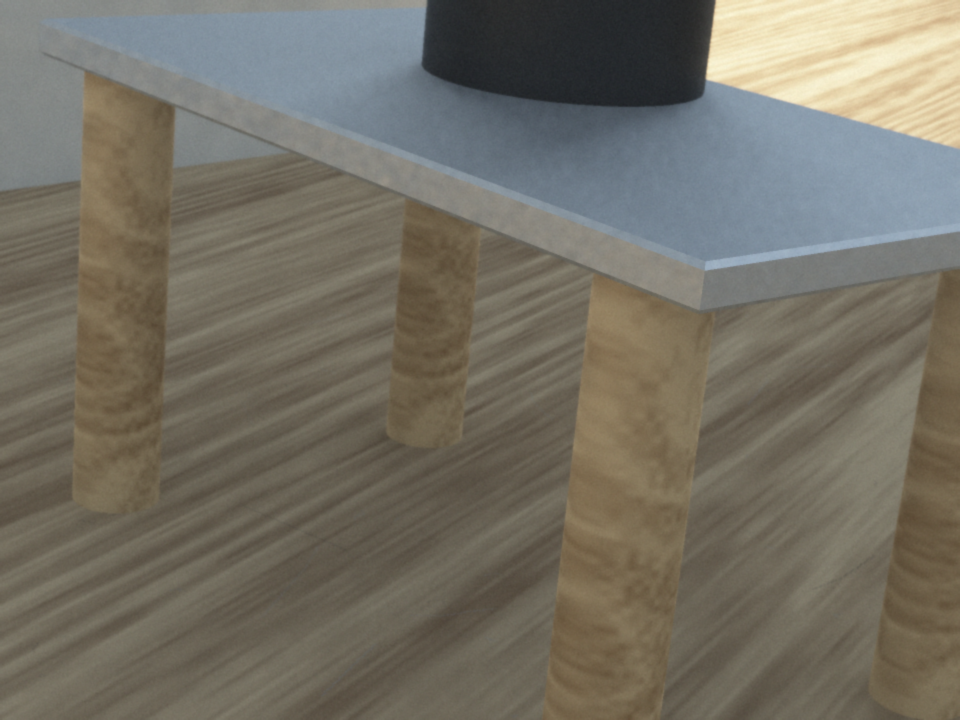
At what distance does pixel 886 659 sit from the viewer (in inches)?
15.14

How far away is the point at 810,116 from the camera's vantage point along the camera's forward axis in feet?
1.302

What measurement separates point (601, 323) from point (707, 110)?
0.105 metres

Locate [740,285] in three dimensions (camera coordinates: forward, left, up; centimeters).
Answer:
(28.7, -3.8, 1.1)

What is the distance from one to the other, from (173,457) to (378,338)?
116mm

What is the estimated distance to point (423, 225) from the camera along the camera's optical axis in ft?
1.575

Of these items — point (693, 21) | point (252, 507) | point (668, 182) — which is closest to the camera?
point (668, 182)

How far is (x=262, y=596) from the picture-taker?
1.338ft

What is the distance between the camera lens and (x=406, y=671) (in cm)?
38.2

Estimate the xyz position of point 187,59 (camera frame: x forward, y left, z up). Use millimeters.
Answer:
(393, 59, 60)

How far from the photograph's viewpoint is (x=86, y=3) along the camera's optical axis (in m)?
0.704

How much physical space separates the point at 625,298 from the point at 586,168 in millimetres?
42

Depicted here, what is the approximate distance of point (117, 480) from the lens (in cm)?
43.9

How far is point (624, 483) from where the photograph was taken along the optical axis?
0.305 m

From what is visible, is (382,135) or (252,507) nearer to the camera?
(382,135)

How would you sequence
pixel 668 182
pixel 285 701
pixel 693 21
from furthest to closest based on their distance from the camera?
pixel 693 21, pixel 285 701, pixel 668 182

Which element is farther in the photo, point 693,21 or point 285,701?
point 693,21

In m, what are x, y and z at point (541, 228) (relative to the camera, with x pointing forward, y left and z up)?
(0.307, -0.010, 0.021)

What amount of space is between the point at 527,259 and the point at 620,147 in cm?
32.6

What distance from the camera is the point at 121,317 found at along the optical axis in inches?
16.79

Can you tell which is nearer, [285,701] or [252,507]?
[285,701]

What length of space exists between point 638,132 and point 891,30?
983mm

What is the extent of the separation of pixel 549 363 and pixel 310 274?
0.103 metres
